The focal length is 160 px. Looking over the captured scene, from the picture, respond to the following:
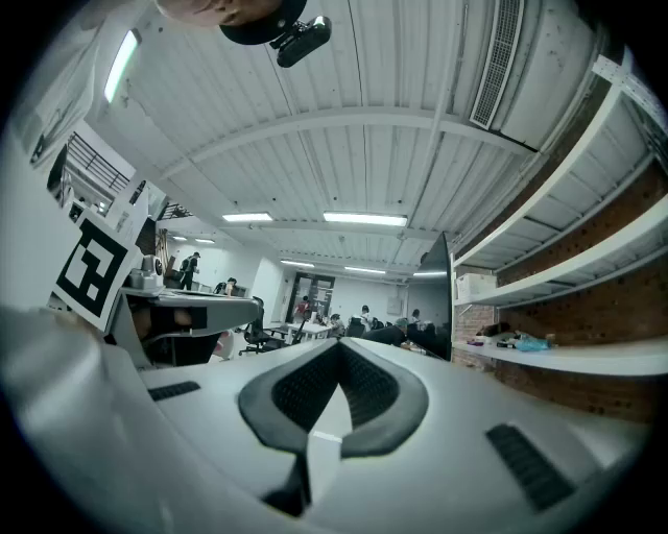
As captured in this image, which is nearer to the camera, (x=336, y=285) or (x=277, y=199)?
(x=277, y=199)

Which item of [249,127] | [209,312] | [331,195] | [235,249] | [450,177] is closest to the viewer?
[209,312]

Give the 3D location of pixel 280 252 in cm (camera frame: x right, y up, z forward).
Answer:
(-191.3, 35.4, 495.6)

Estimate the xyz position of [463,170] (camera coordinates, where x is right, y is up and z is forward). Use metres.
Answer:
(1.490, 1.111, 1.408)

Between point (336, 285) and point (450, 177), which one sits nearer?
point (450, 177)

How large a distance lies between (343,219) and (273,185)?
1296mm

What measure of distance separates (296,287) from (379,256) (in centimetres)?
266.9

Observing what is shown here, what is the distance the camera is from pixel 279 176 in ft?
6.967

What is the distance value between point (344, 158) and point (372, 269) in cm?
327.9

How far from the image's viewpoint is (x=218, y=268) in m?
4.441

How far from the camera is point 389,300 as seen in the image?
464.1 cm

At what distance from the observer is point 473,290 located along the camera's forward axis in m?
1.166

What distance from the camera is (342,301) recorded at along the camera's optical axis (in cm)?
467.1

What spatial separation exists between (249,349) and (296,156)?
3330mm

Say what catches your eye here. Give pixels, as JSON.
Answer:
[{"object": "screen", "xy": [435, 294]}]

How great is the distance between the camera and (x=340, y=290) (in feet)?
15.623

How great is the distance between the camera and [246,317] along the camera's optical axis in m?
0.129

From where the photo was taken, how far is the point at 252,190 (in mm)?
2484
